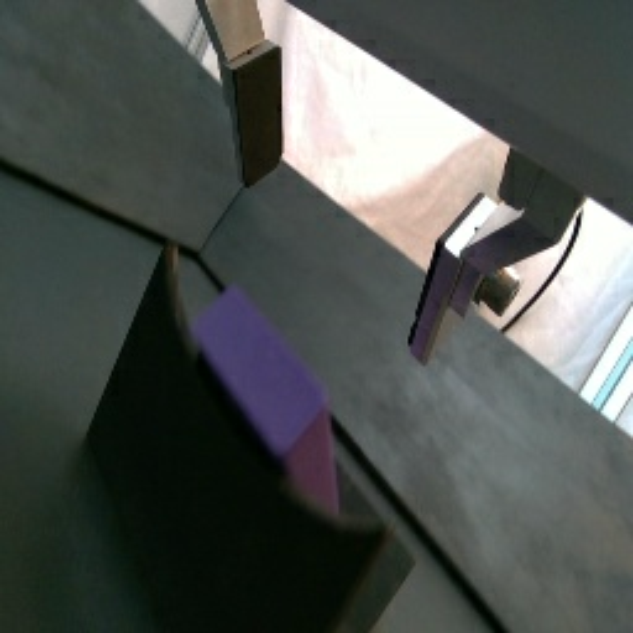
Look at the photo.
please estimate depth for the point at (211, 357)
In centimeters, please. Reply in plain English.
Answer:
In camera coordinates, the point at (211, 357) has a depth of 13.1 centimeters.
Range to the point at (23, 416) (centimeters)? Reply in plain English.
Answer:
The z-distance from the camera to the point at (23, 416) is 15.7 centimeters.
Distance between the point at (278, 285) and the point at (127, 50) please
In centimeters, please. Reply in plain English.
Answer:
From the point at (278, 285) to the point at (127, 50) it is 25.5 centimeters.
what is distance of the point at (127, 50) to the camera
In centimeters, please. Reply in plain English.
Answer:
From the viewpoint of this photo, the point at (127, 50) is 42.3 centimeters away.
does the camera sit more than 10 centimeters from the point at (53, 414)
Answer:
Yes.
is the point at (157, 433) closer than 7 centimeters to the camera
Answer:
No.
